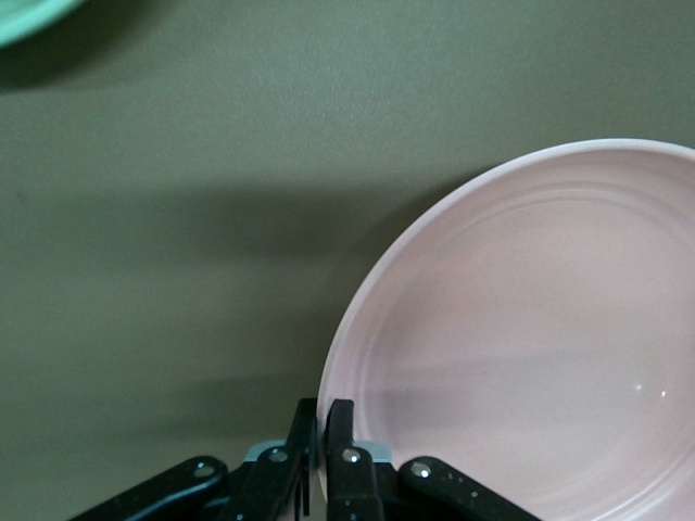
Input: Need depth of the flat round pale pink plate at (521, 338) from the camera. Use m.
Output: 0.166 m
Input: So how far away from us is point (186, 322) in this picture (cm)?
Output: 16.4 cm
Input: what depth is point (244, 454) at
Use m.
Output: 0.181 m
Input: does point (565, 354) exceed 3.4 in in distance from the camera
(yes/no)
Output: Yes
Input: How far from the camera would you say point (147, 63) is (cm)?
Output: 13.9 cm
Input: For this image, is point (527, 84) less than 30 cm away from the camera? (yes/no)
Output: Yes
